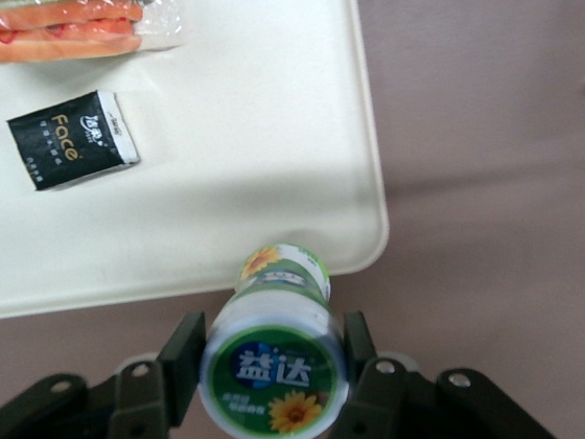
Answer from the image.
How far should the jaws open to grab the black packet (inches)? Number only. 2.1
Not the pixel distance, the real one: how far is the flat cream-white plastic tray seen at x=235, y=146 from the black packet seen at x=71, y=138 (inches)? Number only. 4.5
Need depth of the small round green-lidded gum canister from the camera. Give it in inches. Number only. 5.3
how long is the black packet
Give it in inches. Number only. 2.9
